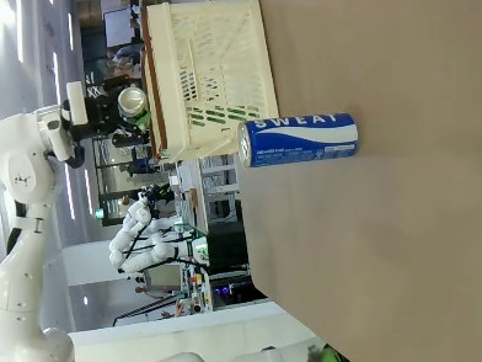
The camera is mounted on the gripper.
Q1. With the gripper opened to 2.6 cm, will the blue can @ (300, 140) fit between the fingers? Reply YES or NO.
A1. NO

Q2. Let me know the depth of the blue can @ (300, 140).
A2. 46 cm

